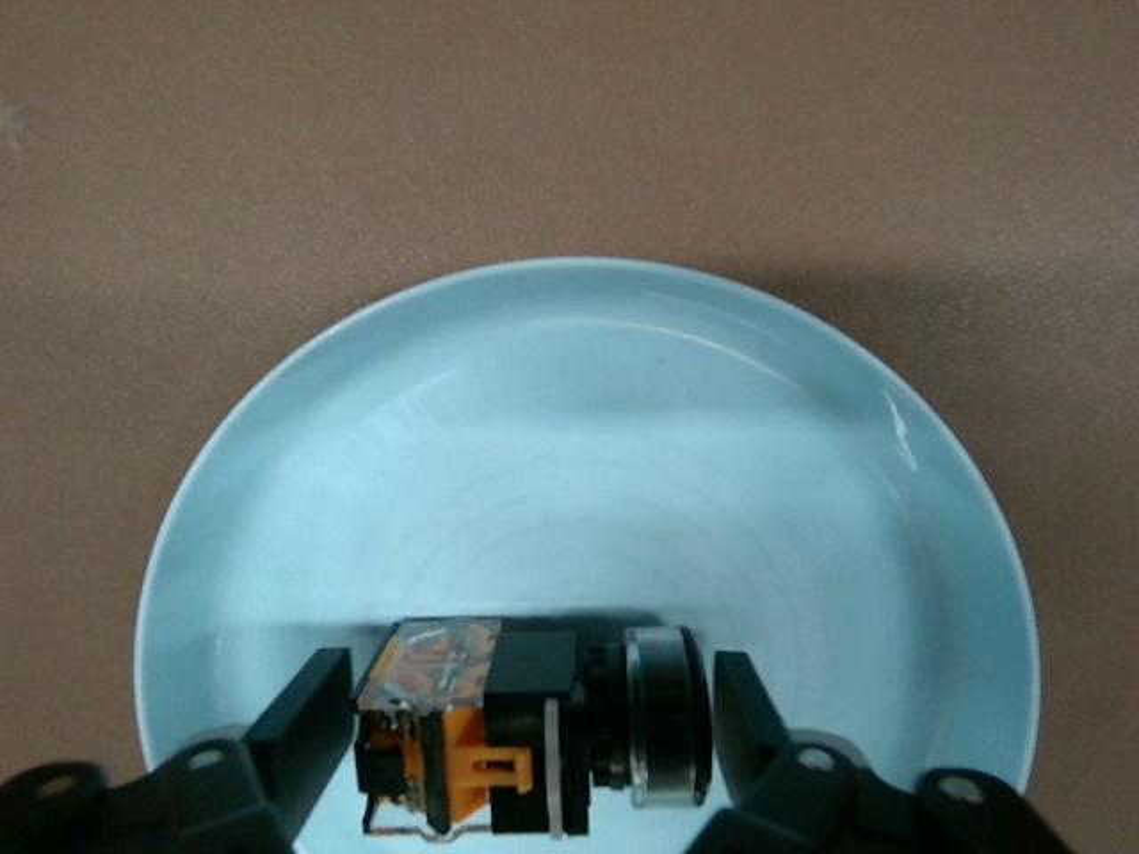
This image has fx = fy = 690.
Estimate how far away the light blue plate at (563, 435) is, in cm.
13.5
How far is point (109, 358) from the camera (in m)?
0.152
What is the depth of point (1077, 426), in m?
0.148
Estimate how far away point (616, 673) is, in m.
0.136
